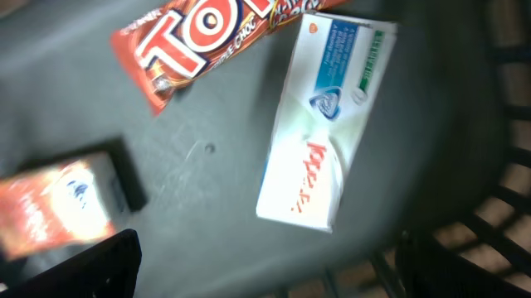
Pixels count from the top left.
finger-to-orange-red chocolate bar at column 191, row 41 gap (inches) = 4.1
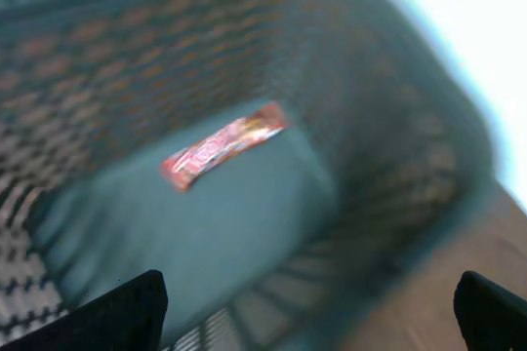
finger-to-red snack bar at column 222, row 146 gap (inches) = 14.2
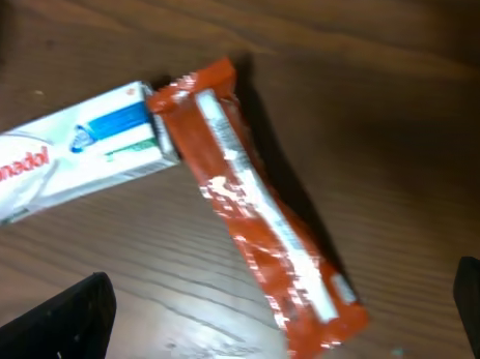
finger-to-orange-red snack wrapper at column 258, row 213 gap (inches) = 3.5
